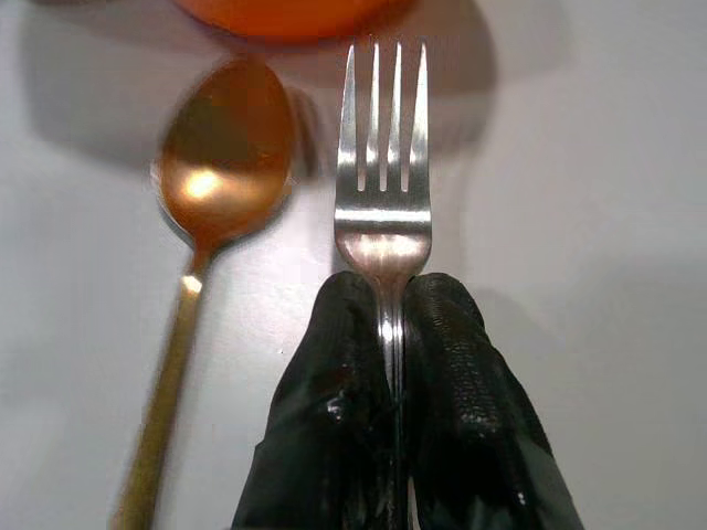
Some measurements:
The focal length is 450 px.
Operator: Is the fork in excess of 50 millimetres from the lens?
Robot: yes
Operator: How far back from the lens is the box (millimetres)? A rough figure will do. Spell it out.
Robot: no box in view
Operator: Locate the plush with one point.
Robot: not in this picture
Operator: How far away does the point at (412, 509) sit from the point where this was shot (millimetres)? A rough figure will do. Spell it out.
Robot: seventy-three millimetres
